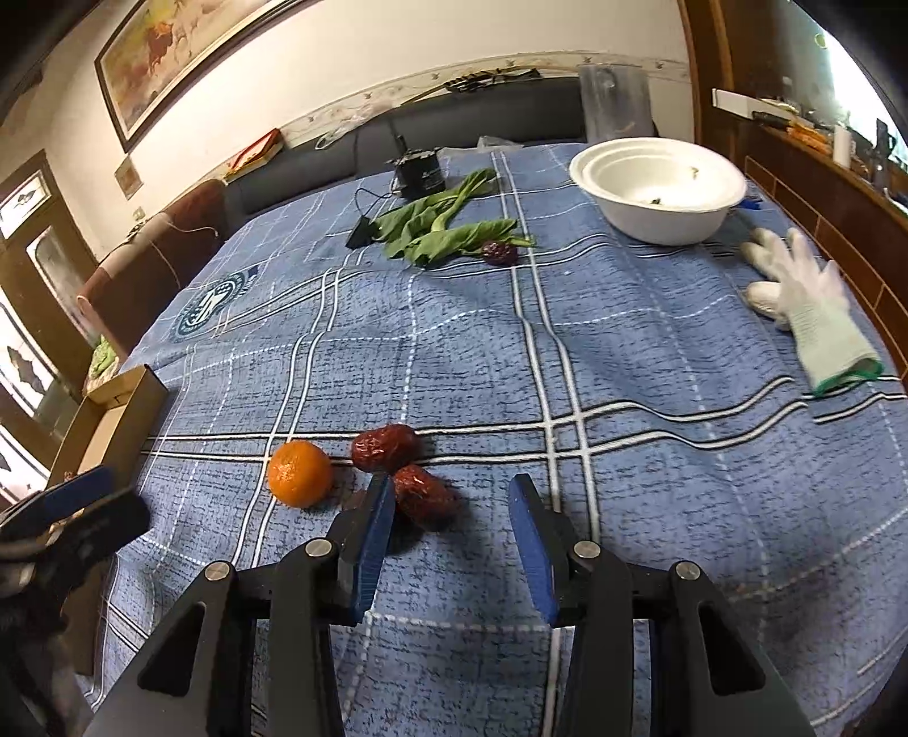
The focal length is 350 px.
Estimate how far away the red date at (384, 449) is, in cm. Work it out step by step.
Actual size: about 3.1 cm
Opposite edges: (351, 460), (418, 440)
Size in pixels = sqrt((418 - 351)^2 + (460 - 440)^2) = 70 px
Depth = focal length * actual size / size in pixels = 350 * 3.1 / 70 = 15.5 cm
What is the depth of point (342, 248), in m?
0.33
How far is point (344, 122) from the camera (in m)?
1.00
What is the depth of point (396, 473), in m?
0.14
